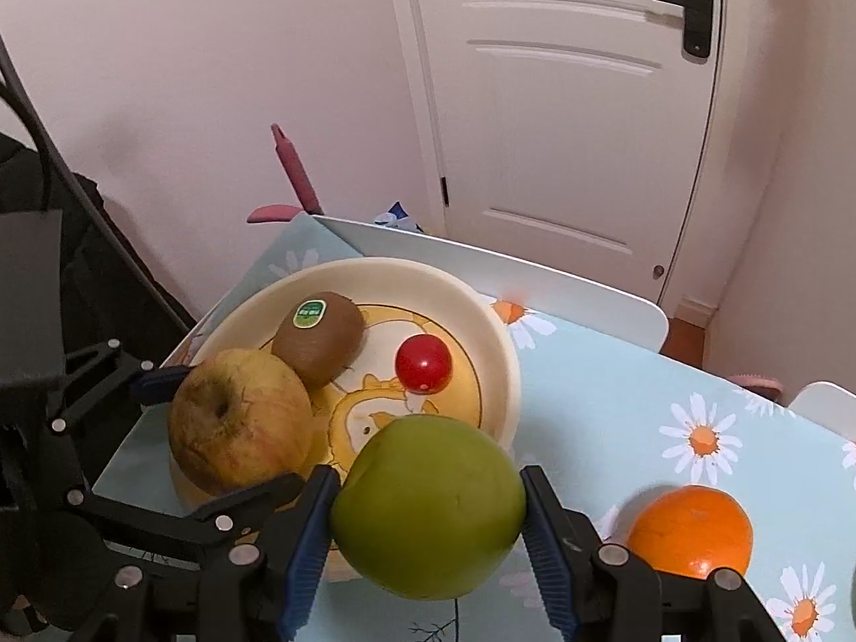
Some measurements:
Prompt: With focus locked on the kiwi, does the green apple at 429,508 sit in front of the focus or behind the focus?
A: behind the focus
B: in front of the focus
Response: B

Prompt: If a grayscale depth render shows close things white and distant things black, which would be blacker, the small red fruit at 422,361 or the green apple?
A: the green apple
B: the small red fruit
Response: B

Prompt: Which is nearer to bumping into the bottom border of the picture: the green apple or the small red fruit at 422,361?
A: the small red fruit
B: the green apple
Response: B

